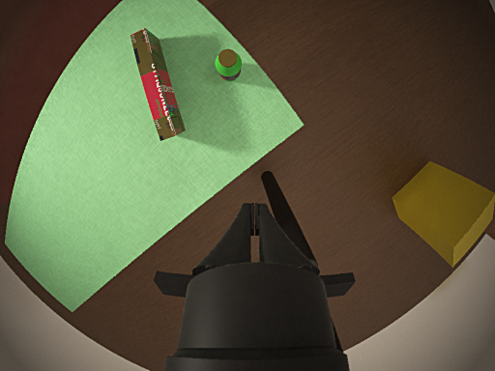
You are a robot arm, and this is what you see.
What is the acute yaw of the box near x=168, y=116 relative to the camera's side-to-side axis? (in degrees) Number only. 75
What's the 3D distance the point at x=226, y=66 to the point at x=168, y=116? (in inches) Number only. 6.1
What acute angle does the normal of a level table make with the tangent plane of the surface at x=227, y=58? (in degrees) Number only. 90
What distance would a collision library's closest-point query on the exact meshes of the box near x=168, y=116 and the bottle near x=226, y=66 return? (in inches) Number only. 4.5
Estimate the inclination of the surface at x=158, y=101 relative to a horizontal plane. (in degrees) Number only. 1
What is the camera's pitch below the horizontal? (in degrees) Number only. 68
